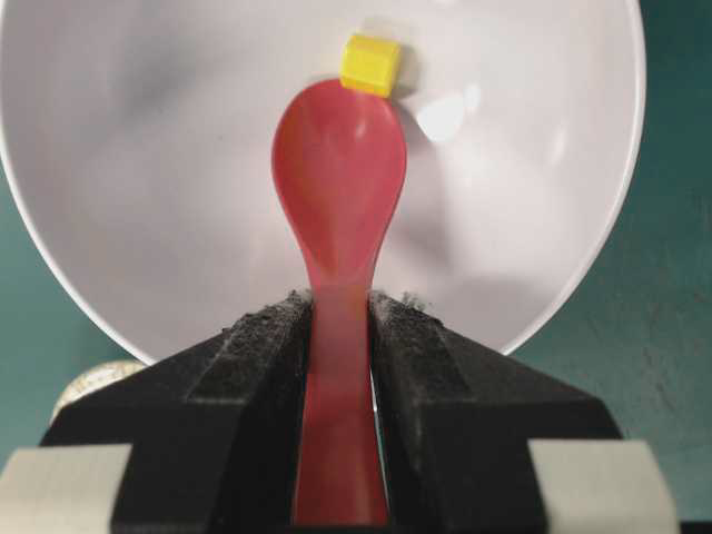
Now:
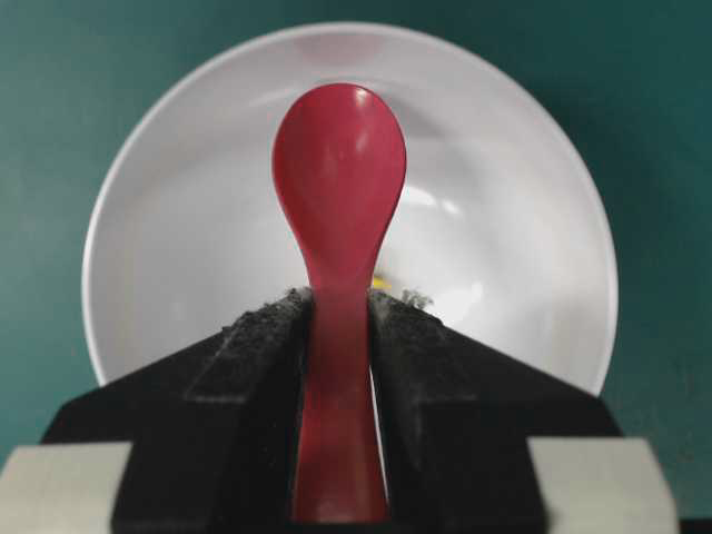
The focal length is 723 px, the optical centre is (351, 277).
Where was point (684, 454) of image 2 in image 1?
[695, 293]
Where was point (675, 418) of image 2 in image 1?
[688, 254]
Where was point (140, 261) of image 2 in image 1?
[62, 72]
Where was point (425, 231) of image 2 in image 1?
[410, 38]
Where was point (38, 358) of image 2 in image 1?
out of view
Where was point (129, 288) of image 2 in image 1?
[51, 105]
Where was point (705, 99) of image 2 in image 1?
out of view
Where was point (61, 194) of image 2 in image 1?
out of view
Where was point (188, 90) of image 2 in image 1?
out of view
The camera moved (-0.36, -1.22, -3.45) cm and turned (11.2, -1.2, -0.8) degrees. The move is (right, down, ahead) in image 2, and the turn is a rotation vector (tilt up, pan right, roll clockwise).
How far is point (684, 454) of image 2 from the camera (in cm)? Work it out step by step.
Match in image 1: (695, 293)
Lens distortion: small
With the camera's turn undone = (695, 293) rotated by (-11.2, 1.2, 0.8) degrees = (721, 443)
Disparity in x = 721 − 684 = 37 px
Pixels from centre = 721 − 351 = 370 px
Depth = (focal length × move right − pixels from centre × move ahead) / disparity = (723 × (-0.36) − 370 × (-3.45)) / 37 = (-260.28 − (-1276.5)) / 37 = 1016.22 / 37 = 27.5 cm
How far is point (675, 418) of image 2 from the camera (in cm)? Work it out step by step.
Match in image 1: (688, 254)
Lens distortion: small
With the camera's turn undone = (688, 254) rotated by (-11.2, 1.2, 0.8) degrees = (711, 402)
Disparity in x = 711 − 675 = 36 px
Pixels from centre = 711 − 351 = 360 px
Depth = (focal length × move right − pixels from centre × move ahead) / disparity = (723 × (-0.36) − 360 × (-3.45)) / 36 = (-260.28 − (-1242)) / 36 = 981.72 / 36 = 27.3 cm
